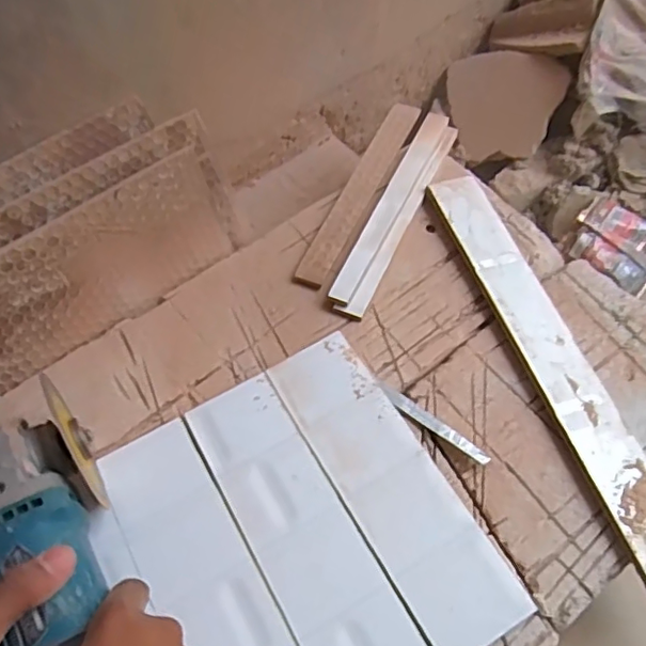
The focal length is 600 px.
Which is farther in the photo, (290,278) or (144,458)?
(290,278)

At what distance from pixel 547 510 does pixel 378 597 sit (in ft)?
0.45

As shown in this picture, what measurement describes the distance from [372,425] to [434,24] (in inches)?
20.39

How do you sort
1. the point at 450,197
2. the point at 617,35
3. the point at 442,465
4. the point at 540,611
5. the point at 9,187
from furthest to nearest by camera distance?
the point at 617,35
the point at 450,197
the point at 9,187
the point at 442,465
the point at 540,611

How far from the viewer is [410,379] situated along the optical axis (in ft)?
1.60

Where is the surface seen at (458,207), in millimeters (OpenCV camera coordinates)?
(125, -106, 560)

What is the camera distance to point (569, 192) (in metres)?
0.71

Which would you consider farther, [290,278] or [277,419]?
[290,278]

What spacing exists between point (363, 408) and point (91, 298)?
0.802 feet

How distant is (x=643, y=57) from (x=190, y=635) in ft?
2.39

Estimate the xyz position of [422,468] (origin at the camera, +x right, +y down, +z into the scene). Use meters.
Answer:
(0.073, 0.106, 0.436)

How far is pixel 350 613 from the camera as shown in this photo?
1.280ft

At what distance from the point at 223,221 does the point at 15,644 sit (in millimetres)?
361

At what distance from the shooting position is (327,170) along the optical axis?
733mm

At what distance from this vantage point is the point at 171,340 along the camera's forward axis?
1.703 ft

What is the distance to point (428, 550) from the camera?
16.06 inches

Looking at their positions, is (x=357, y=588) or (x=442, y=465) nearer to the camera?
(x=357, y=588)

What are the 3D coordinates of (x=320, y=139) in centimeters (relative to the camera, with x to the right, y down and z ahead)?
(-0.2, -22.1, 73.9)

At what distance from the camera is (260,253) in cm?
56.3

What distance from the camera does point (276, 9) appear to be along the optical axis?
58.1cm

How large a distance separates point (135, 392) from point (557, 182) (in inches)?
21.23

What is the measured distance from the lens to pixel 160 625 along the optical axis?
1.050 feet

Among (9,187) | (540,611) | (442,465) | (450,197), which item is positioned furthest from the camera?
(450,197)
